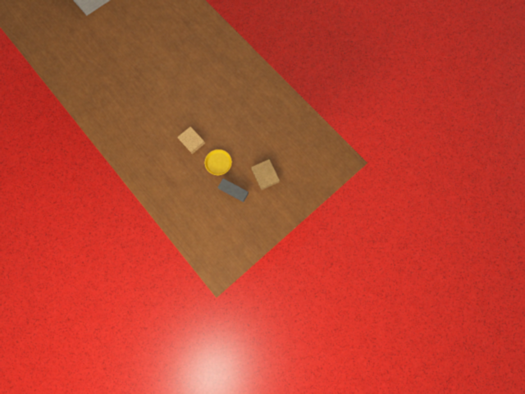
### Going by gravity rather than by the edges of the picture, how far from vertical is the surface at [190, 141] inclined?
89°

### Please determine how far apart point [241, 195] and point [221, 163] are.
164 millimeters

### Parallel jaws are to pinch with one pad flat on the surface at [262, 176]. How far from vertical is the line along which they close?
0°

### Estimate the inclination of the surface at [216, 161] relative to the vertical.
90°

